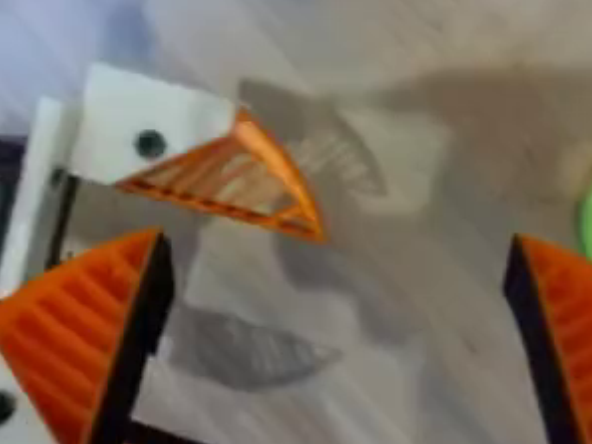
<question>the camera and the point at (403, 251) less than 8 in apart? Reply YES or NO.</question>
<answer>NO.</answer>
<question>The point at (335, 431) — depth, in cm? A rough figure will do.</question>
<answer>Around 45 cm.</answer>
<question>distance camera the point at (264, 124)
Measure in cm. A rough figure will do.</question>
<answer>Around 42 cm.</answer>
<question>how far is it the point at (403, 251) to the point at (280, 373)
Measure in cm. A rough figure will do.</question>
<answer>Around 11 cm.</answer>
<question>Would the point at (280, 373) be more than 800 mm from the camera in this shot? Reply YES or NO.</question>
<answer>NO.</answer>
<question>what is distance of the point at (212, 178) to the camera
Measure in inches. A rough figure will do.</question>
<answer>Around 11 in.</answer>
